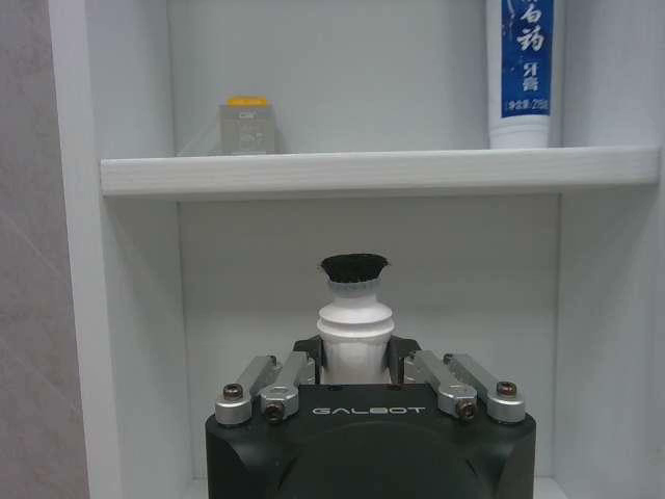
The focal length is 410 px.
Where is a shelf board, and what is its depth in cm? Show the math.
Pixel: (373, 173)
Edge pixels: (379, 153), (380, 190)
Size in the image = √((380 - 379)² + (190 - 153)²) = 37 px
Physical size ≈ 1.7 cm
Distance from the camera = focal length × physical size / size in the image = 410 × 1.7 / 37 = 18.8 cm
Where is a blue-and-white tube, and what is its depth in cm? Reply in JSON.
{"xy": [520, 73], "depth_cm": 23.1}
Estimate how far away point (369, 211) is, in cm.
28.2
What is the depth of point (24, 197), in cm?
29.8
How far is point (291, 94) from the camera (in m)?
0.277
